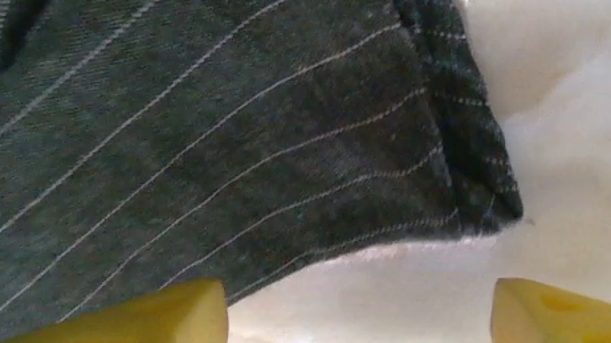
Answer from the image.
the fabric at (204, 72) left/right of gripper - Left.
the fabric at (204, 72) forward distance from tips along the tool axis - 0.4 in.
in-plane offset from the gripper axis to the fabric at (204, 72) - 1.0 in to the left, 1.6 in up.
